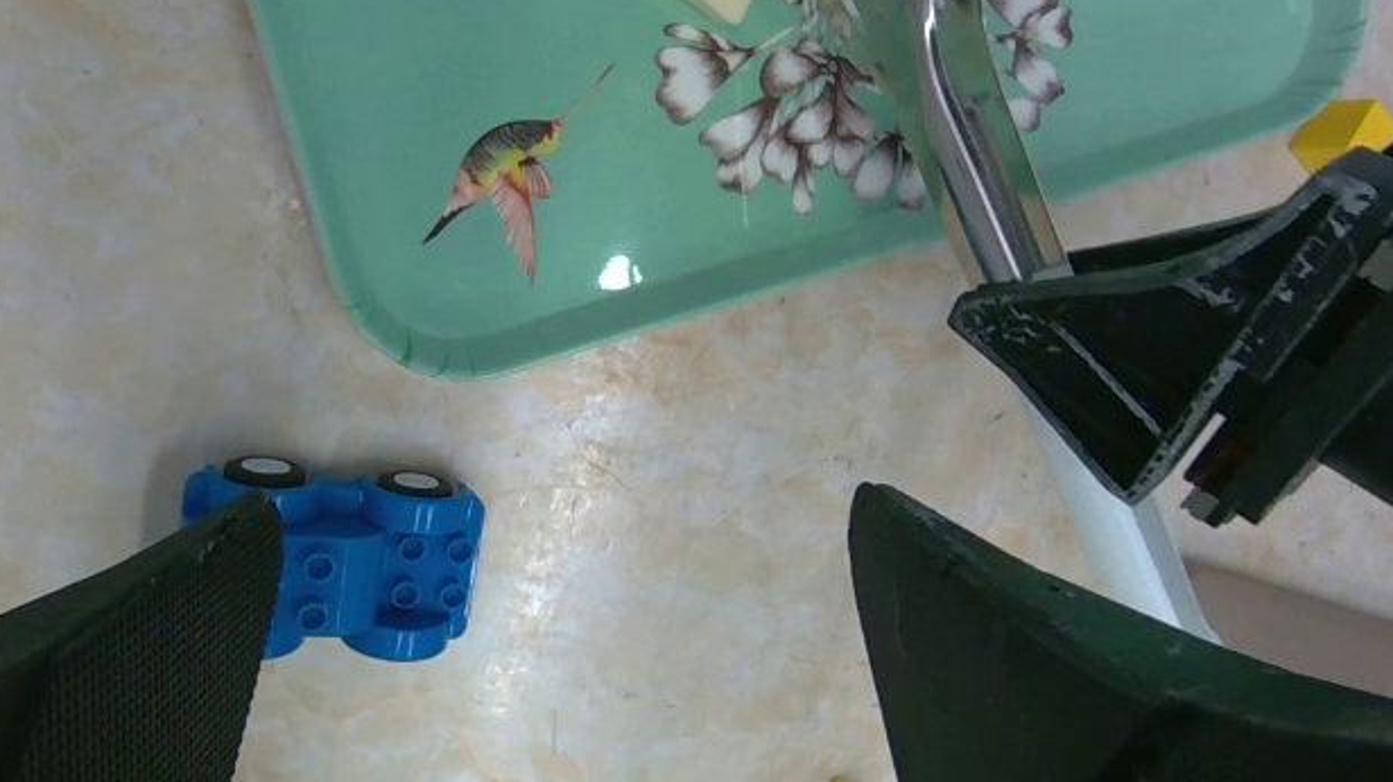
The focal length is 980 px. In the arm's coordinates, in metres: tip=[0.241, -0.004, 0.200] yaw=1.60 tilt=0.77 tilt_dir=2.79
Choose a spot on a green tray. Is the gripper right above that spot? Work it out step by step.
Green tray: at (433, 50)
Spot straight below the gripper: (375, 354)
Offset right in the image ≈ 0.018 m
Offset up in the image ≈ 0.096 m
Image right, in the arm's axes = (cos(yaw), sin(yaw)) = (cos(1.60), sin(1.60)) = (-0.029, 1.000)
Image up, in the arm's axes = (-sin(yaw), cos(yaw)) = (-1.000, -0.029)
Move = offset right × image right + offset up × image up = 0.018 × (-0.029, 1.000) + 0.096 × (-1.000, -0.029) = (-0.097, 0.015) m
New position = tip + move = (0.241, -0.004) + (-0.097, 0.015) = (0.144, 0.011) m
Length of the move = √((-0.097)² + 0.015²) = 0.098 m
Lined up (within 0.02 m)? 0.098 ≥ 0.02, so no
